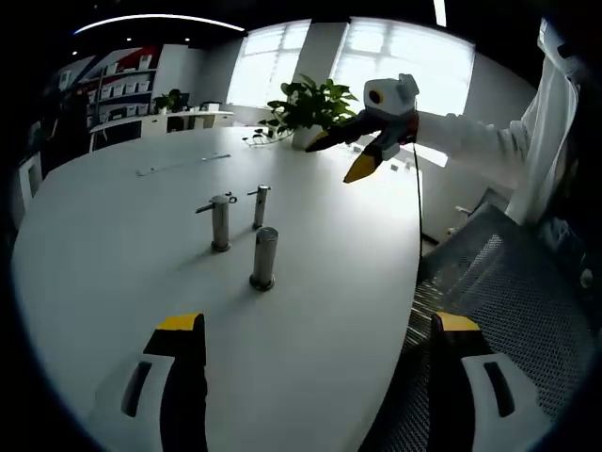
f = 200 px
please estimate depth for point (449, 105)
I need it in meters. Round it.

Roughly 1.61 m from the viewpoint.

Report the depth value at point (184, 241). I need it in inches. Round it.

Depth: 8 in.

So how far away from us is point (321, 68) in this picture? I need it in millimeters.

Roughly 2134 mm.

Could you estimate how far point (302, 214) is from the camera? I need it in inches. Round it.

Maybe 14 in.

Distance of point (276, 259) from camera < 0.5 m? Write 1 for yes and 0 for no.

1

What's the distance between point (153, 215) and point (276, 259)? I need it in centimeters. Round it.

Somewhere around 21 cm.

